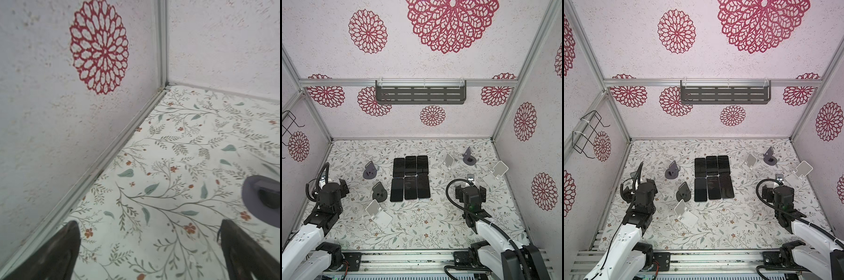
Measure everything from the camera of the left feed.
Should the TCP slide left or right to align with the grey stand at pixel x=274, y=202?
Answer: Right, as far as I can tell.
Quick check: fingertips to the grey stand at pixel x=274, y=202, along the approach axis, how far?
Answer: It's 0.123 metres.
